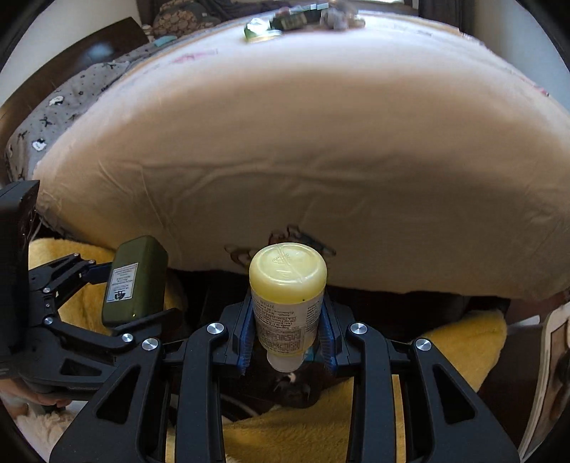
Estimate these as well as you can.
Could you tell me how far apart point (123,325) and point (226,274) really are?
228 mm

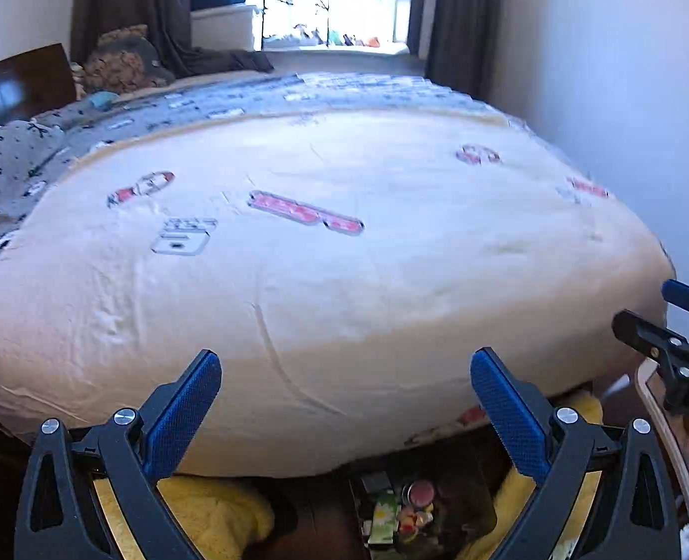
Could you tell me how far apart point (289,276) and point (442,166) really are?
333 mm

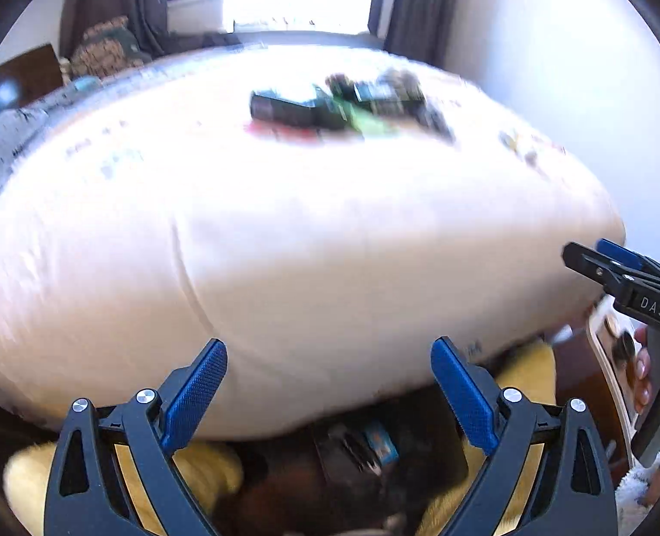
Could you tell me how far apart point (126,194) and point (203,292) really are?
109 mm

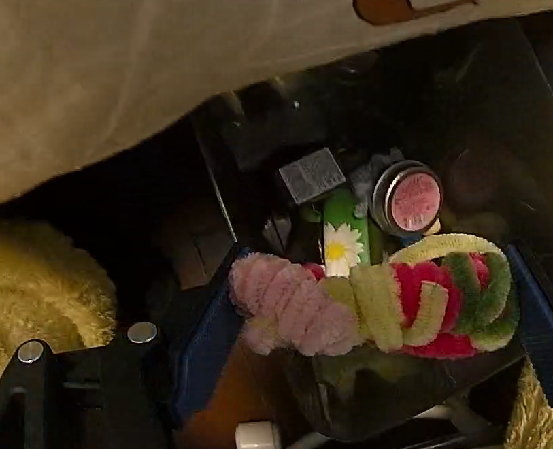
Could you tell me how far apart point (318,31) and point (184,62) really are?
48 mm

